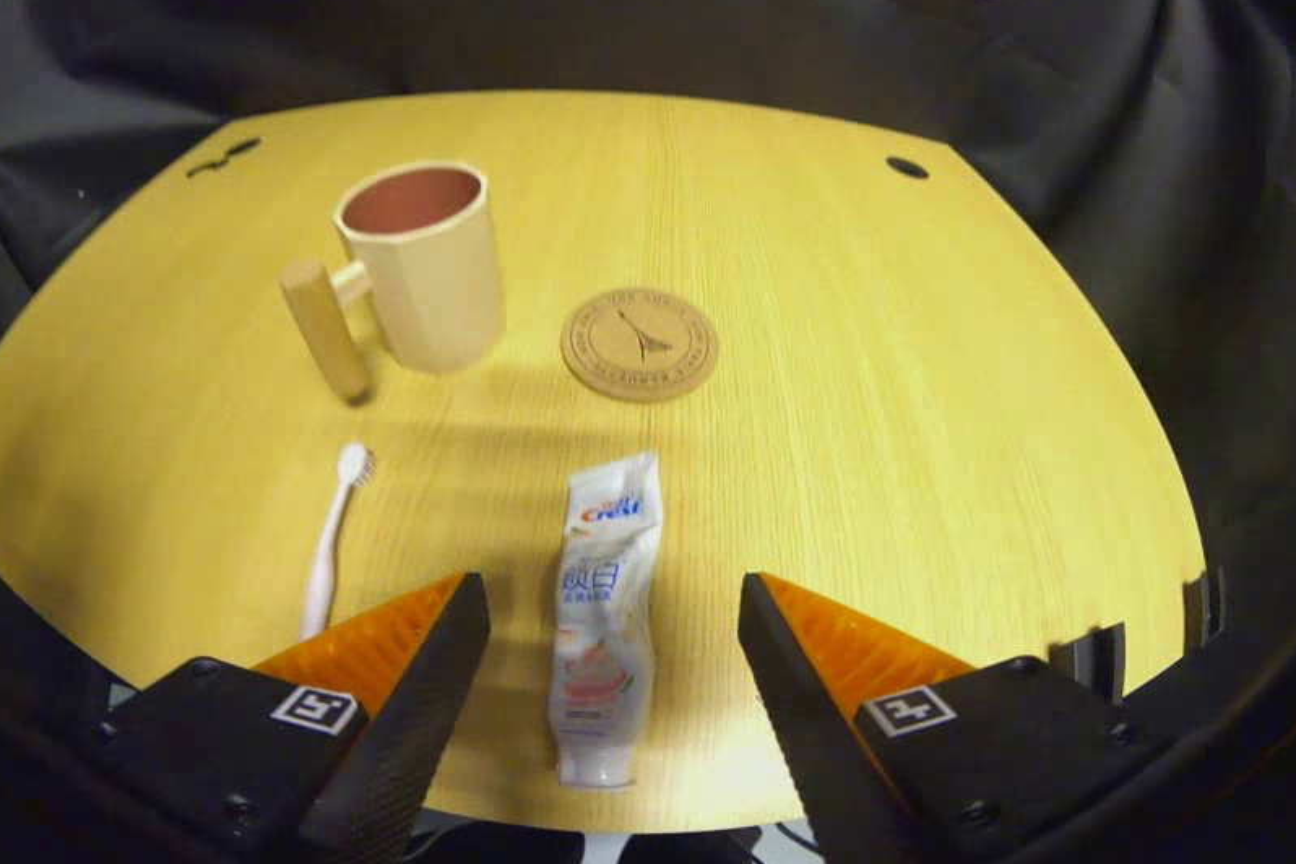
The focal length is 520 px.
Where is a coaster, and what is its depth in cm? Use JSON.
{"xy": [642, 345], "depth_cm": 28.9}
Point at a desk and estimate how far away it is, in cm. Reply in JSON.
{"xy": [903, 410], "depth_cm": 26.3}
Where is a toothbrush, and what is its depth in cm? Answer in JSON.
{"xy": [332, 540], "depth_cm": 20.0}
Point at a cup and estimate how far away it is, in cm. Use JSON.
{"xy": [423, 263], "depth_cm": 21.7}
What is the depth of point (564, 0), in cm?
46.5
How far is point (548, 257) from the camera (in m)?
0.35
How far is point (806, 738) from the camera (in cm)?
7.2
